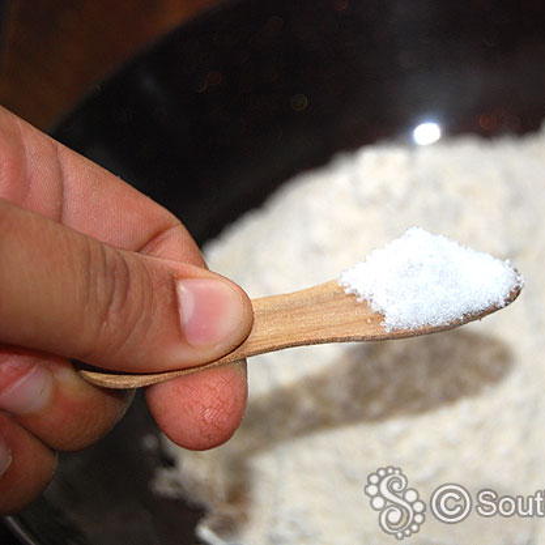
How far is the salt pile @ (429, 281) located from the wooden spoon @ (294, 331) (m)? 0.026 m
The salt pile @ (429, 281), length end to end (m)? 0.032 m
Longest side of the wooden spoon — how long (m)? 0.079 m
